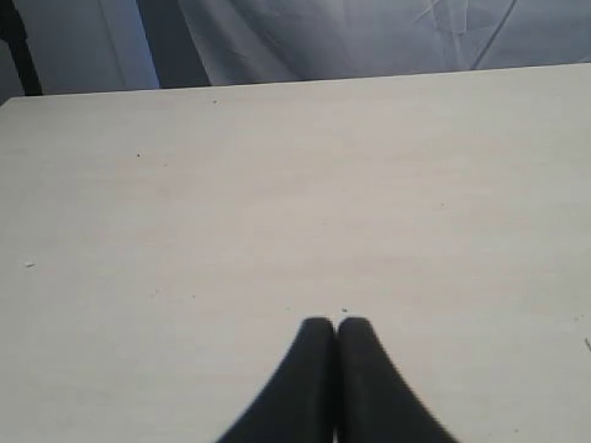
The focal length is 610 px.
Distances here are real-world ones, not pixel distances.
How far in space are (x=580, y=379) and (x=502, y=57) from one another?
1.883 feet

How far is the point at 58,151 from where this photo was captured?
1.975 ft

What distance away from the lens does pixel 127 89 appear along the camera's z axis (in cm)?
112.8

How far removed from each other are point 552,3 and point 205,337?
620 mm

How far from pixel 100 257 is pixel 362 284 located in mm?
192

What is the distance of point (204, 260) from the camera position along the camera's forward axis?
433mm

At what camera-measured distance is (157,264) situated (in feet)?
1.427

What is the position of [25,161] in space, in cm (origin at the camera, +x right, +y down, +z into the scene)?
(-25.4, -5.8, 59.2)

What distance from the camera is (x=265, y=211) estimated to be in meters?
0.474

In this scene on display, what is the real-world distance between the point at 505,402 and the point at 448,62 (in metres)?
0.590

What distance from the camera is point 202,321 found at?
0.383m

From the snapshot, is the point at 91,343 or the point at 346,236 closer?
the point at 91,343

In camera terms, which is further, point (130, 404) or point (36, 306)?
point (36, 306)

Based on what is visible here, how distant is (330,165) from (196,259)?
0.151 metres

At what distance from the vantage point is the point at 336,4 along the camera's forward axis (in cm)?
79.0

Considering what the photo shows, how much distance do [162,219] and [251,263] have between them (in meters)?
0.099

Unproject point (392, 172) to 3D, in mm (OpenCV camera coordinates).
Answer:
(81, -41, 500)

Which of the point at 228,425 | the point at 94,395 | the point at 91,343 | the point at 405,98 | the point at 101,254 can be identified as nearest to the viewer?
the point at 228,425

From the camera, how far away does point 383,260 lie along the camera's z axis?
408 millimetres

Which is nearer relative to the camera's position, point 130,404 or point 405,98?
point 130,404

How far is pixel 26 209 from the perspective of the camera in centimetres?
51.8

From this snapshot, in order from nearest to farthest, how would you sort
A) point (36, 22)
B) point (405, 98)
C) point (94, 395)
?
point (94, 395) < point (405, 98) < point (36, 22)

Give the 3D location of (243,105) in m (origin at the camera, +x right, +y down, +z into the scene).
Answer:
(-0.055, -0.124, 0.646)
